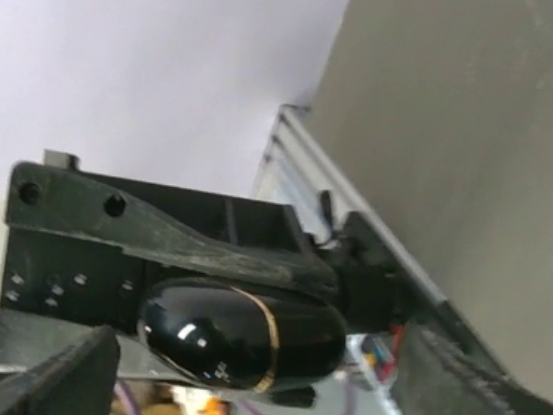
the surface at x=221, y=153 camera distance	75.3 cm.
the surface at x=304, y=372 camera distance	12.7 cm.
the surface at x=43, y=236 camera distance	20.7 cm.
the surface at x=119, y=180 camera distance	20.5 cm.
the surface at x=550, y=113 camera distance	40.0 cm.
